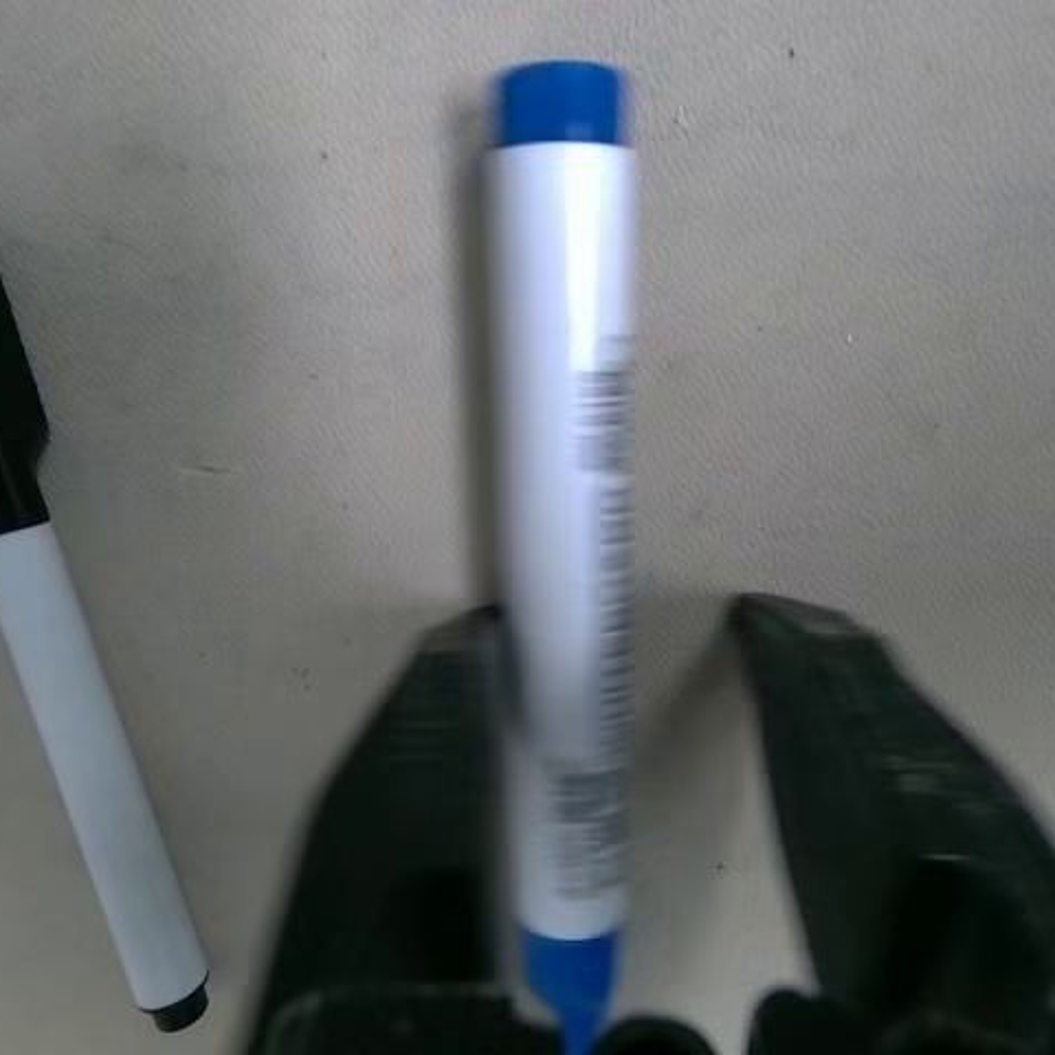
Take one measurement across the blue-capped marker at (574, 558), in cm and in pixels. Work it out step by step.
Physical size ≈ 1.4 cm
Edges: (504, 558), (631, 558)
Apparent size = 631 - 504 = 127 px
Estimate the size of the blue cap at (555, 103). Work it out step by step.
Physical size ≈ 1.2 cm
Edges: (499, 104), (624, 102)
Apparent size = √((624 - 499)² + (104 - 102)²) = 125 px
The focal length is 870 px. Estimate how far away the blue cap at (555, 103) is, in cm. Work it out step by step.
Distance from the camera = focal length · physical size / apparent size = 870 · 1.2 / 125 = 8.4 cm
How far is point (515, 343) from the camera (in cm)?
9.1
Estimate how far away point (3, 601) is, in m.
0.102
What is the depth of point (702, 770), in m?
0.112
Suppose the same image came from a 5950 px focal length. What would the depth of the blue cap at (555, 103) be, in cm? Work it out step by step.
Distance from the camera = focal length · physical size / apparent size = 5950 · 1.2 / 125 = 57.1 cm
